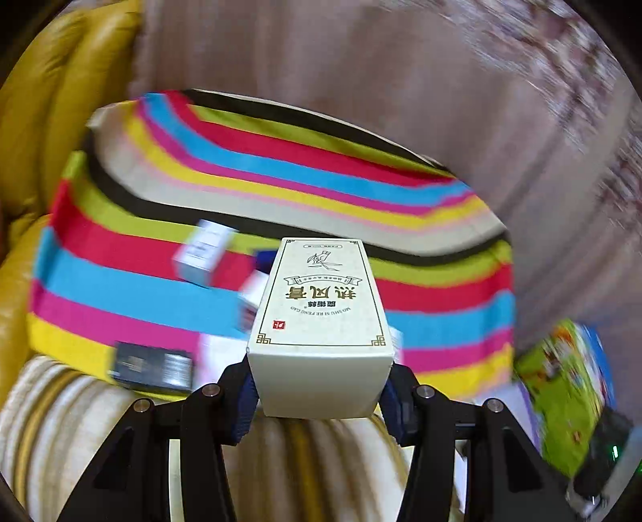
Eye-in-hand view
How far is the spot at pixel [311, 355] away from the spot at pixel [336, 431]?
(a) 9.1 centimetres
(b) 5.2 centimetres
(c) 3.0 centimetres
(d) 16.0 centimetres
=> (d)
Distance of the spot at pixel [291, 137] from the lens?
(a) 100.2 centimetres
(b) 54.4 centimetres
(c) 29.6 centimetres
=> (b)
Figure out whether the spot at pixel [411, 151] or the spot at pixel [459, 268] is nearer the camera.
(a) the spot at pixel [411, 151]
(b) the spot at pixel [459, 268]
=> (b)
